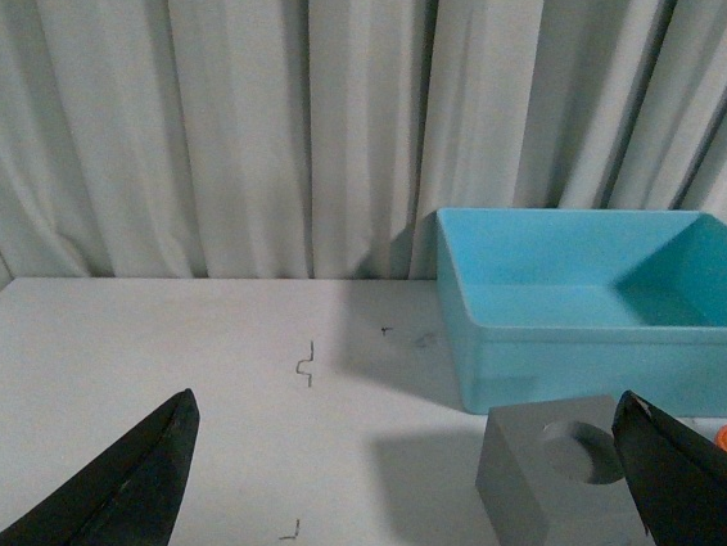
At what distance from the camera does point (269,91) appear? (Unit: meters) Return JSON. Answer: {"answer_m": 0.523}
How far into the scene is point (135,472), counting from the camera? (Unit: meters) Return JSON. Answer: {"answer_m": 0.074}
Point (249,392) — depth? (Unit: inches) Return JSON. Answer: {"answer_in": 18.9}
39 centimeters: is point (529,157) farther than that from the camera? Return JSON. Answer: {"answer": true}
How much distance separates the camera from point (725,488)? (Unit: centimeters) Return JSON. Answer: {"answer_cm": 7.4}
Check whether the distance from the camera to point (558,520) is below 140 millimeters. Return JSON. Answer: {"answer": false}
